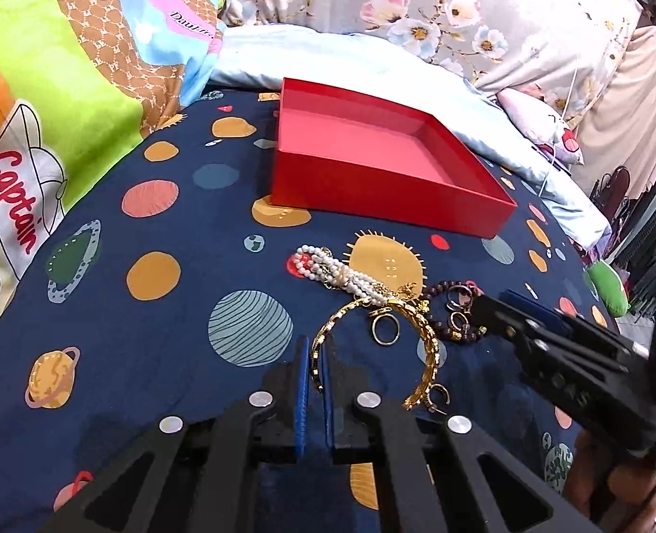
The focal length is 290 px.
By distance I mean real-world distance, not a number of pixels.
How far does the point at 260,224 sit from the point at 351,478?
0.573ft

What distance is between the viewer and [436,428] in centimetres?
6.2

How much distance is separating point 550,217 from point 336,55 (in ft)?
2.251

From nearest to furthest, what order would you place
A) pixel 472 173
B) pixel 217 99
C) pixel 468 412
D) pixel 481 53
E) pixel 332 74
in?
pixel 468 412 → pixel 472 173 → pixel 217 99 → pixel 332 74 → pixel 481 53

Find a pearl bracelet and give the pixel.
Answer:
(338, 276)

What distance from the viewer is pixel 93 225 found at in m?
0.164

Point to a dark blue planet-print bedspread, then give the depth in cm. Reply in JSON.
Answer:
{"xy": [171, 328], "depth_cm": 14.0}

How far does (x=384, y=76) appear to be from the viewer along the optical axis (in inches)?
23.58

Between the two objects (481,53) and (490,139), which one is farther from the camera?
(481,53)

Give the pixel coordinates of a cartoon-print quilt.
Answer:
[30, 124]

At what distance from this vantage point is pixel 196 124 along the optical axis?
29.2 centimetres

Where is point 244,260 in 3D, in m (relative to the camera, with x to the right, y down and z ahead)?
(-0.054, -0.004, 0.184)

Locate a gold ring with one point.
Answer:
(385, 331)

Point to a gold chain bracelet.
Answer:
(426, 337)

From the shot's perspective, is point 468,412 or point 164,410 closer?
point 164,410

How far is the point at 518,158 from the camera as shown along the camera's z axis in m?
0.515

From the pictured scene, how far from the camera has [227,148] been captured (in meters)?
0.269

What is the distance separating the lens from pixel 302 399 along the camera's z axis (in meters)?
0.073

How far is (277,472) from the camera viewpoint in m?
0.109

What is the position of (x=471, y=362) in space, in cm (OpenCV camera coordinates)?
(10.2, 6.7, 18.1)

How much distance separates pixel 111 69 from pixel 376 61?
0.849 metres

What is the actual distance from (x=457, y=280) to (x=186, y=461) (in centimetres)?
22.3
